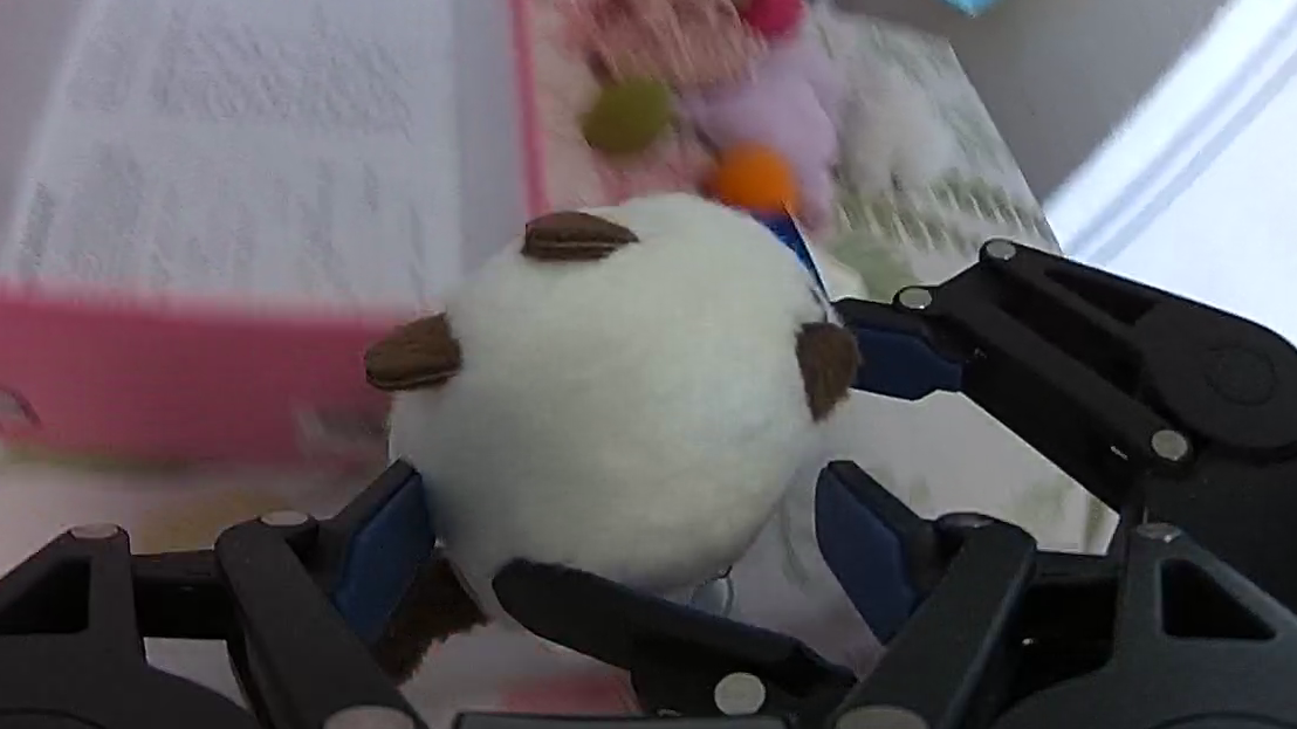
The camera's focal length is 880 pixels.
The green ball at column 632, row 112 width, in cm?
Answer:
Probably around 4 centimetres.
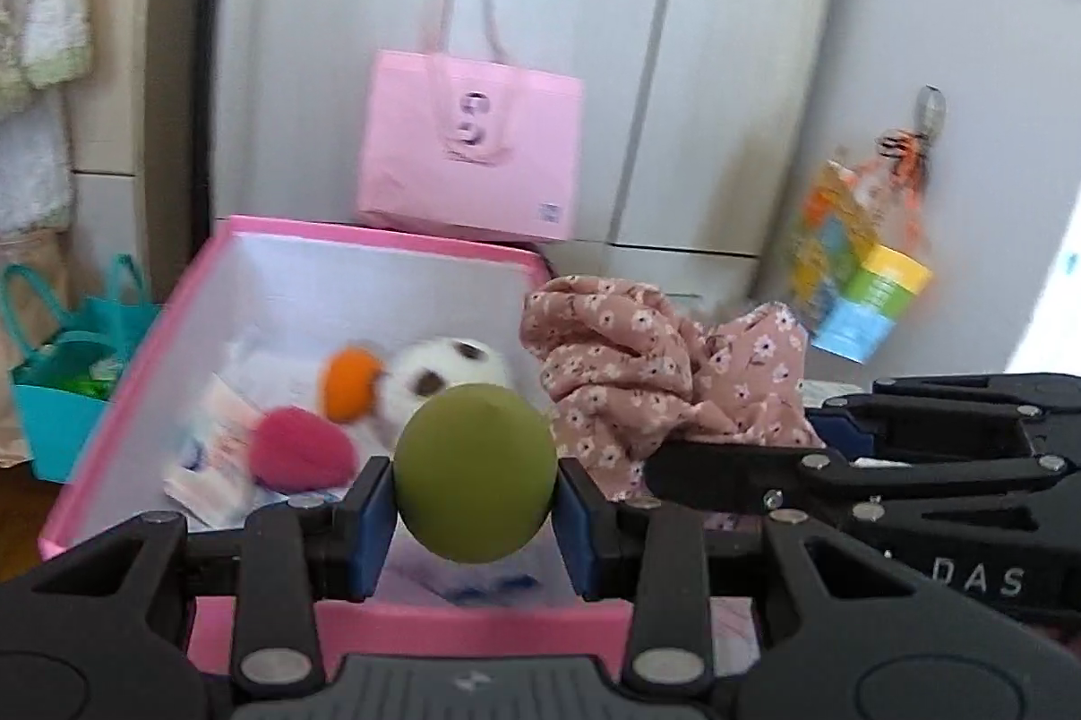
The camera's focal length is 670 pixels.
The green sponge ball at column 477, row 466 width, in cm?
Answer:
Probably around 3 centimetres.
